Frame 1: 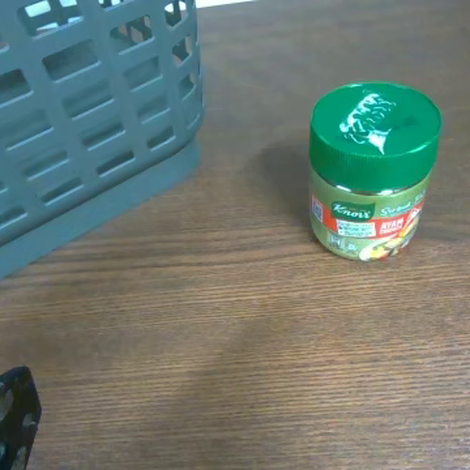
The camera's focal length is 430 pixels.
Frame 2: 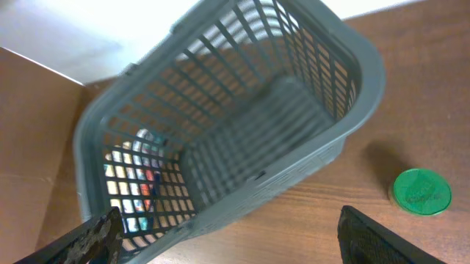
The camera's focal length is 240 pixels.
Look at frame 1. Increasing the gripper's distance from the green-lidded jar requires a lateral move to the left.
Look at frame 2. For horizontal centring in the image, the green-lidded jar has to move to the left.
